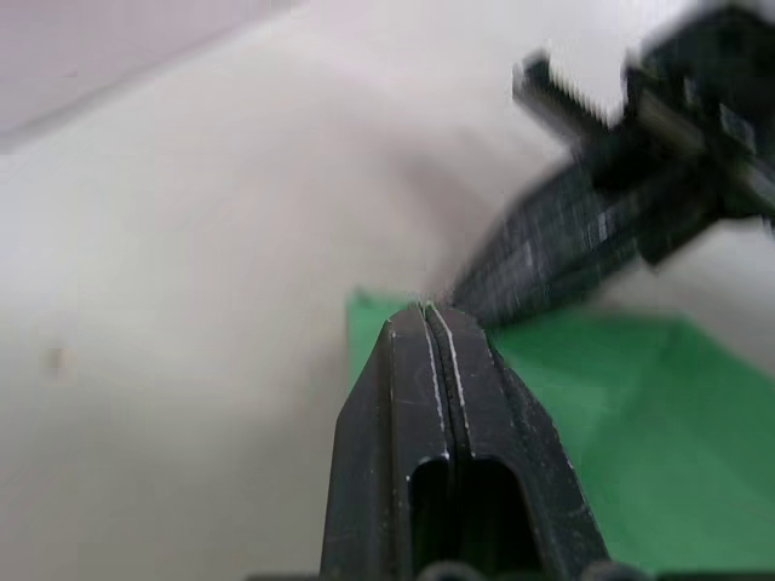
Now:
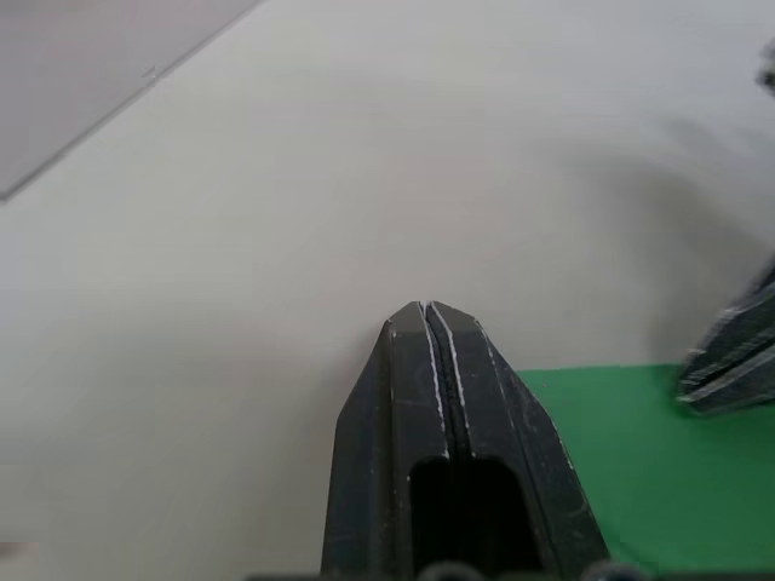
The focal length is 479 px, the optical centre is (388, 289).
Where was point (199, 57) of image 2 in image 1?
[215, 64]
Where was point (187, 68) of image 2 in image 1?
[204, 71]
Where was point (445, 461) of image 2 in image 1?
on the gripper
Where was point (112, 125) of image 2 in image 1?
[136, 105]
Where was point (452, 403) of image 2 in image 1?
on the gripper
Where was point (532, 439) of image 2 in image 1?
on the gripper
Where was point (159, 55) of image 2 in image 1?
[180, 55]
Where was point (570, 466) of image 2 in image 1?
on the gripper
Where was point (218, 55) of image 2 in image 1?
[232, 65]
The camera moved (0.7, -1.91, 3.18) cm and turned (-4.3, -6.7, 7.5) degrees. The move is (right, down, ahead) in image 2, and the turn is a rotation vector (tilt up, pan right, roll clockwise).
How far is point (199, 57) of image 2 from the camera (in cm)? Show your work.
Match in image 1: (215, 64)
Lens distortion: small
With the camera's turn undone = (215, 64) rotated by (4.3, 6.7, -7.5) degrees = (241, 50)
Parallax in x = 241 − 199 = 42 px
Pixels from centre = 241 − 388 = -147 px
Depth = (focal length × move right − pixels from centre × move ahead) ÷ parallax = (479 × 0.7 − (-147) × 3.18) ÷ 42 = (335.3 − (-467.46)) ÷ 42 = 802.76 ÷ 42 = 19.1 cm
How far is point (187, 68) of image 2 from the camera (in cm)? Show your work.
Match in image 1: (204, 71)
Lens distortion: small
With the camera's turn undone = (204, 71) rotated by (4.3, 6.7, -7.5) degrees = (232, 59)
Parallax in x = 232 − 187 = 45 px
Pixels from centre = 232 − 388 = -156 px
Depth = (focal length × move right − pixels from centre × move ahead) ÷ parallax = (479 × 0.7 − (-156) × 3.18) ÷ 45 = (335.3 − (-496.08)) ÷ 45 = 831.38 ÷ 45 = 18.5 cm
